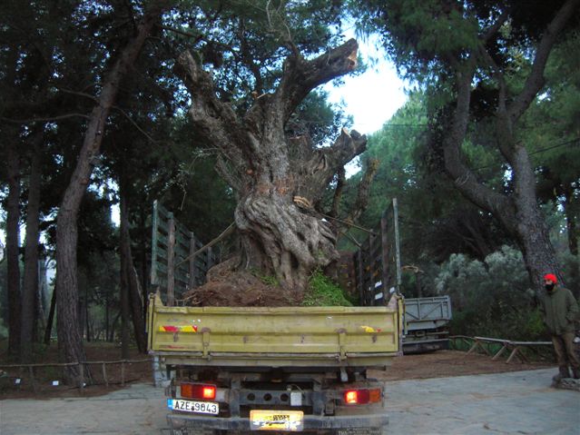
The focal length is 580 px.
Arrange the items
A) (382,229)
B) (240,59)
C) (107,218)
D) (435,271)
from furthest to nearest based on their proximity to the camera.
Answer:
(435,271), (107,218), (240,59), (382,229)

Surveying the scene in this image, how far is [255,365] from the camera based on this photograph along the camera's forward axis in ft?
17.6

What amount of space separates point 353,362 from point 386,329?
0.43 meters

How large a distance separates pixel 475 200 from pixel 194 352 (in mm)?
10094

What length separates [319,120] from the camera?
1928 cm

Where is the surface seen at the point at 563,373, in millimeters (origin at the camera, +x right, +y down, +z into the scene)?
(4314, 2465, 9214)

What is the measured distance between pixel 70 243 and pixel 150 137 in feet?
11.6

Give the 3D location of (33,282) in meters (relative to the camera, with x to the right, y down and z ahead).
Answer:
(-7.89, 2.01, 17.90)

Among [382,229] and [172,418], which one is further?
[382,229]

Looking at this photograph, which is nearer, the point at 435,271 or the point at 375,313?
the point at 375,313

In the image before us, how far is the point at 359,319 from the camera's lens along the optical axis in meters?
5.39

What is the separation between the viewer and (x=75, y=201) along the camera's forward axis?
41.3ft

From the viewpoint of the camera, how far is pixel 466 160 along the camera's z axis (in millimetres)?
18801

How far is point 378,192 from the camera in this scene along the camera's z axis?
2988cm

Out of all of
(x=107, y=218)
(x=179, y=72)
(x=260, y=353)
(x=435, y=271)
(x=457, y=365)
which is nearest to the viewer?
(x=260, y=353)

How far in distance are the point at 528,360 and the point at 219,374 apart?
31.9ft

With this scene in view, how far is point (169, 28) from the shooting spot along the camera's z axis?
14.4 m

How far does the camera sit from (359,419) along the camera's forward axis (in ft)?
17.3

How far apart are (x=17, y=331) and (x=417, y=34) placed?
16219 mm

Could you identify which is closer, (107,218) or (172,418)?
(172,418)

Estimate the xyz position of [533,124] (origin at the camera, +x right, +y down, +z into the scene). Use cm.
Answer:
(812, -309, 1948)

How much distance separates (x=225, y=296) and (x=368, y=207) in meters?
24.3

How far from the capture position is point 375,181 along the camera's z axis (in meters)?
30.8
